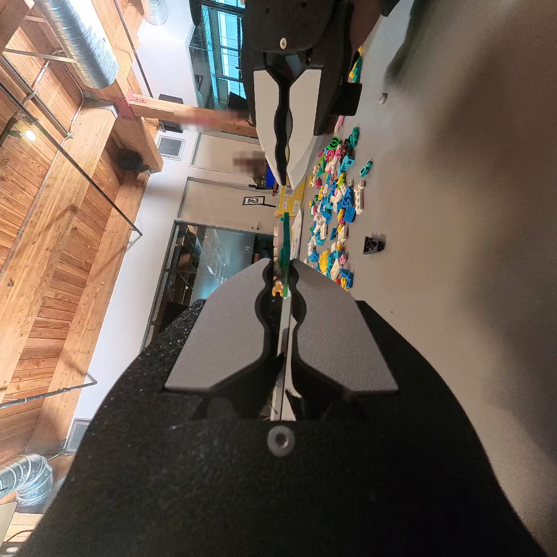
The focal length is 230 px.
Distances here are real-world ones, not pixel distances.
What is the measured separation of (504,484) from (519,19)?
179 millimetres

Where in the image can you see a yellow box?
(291, 195)

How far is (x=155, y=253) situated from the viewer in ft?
13.373

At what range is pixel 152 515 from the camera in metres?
0.040

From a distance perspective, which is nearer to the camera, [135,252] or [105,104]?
[105,104]

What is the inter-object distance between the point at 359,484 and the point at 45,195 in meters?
3.985

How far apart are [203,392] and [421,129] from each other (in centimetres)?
19.4

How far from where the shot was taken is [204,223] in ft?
14.132

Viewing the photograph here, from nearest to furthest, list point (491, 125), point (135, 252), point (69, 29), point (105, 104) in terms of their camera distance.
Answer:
1. point (491, 125)
2. point (69, 29)
3. point (105, 104)
4. point (135, 252)

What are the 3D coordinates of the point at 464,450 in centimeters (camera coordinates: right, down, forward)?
(4.1, 3.8, 5.2)

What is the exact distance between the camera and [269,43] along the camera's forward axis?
175 millimetres

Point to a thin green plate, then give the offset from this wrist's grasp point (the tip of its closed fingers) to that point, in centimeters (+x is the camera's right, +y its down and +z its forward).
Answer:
(285,238), offset (0.3, -1.1, -2.6)

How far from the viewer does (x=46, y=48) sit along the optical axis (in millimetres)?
2604

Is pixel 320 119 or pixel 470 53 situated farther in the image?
pixel 320 119

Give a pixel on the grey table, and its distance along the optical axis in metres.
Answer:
(421, 211), 0.141 metres

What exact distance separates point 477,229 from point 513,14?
3.62 inches

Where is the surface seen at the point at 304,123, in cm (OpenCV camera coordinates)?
(2.1, -12.6, 19.0)

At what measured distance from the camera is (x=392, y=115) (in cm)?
19.4

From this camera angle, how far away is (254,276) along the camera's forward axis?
10.9 centimetres

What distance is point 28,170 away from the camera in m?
2.606
